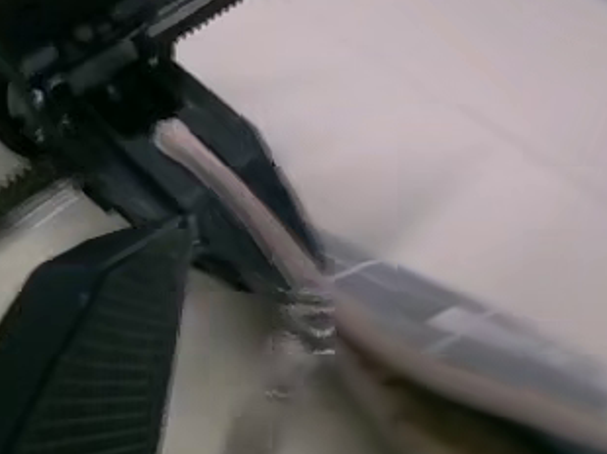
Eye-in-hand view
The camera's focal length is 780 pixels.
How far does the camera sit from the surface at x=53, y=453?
0.067 metres from the camera.

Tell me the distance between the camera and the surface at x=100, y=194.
Roughly 0.195 metres.

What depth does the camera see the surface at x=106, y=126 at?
About 0.187 metres from the camera.

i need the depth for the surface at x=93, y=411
Around 0.073 metres.

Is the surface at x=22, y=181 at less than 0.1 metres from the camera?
no

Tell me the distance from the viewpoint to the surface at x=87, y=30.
0.189 metres or so.

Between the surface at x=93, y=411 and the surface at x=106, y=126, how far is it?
Just about 0.124 metres.

